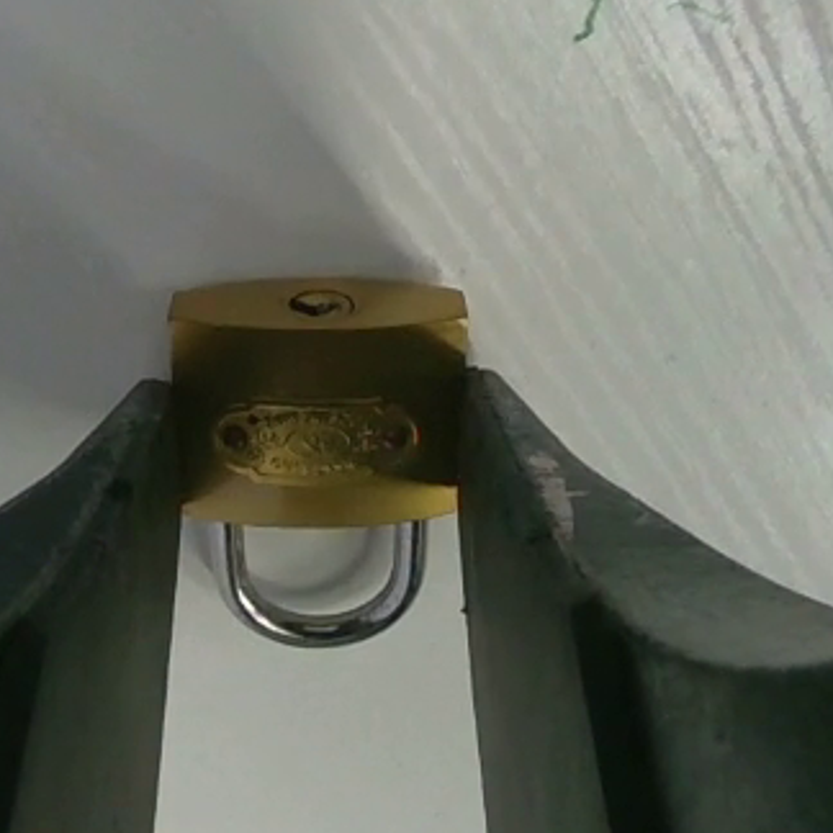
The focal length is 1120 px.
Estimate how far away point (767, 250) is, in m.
0.143
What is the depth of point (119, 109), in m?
0.130
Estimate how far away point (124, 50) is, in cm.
12.7
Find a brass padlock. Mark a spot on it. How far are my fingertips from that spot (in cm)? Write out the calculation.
Where the fingertips would meet: pixel (321, 395), depth ≈ 14.9 cm
Brass padlock: pixel (322, 361), depth ≈ 13.4 cm
Ahead = object depth - fingertip depth = 13.4 - 14.9 = -1.5 cm
Right of the fingertips ≈ 0.0 cm
Down from the fingertips ≈ -0.6 cm
Straight-line distance = sqrt(ahead^2 + right^2 + down^2) = sqrt((-1.5)^2 + 0.0^2 + (-0.6)^2) = 1.6 cm
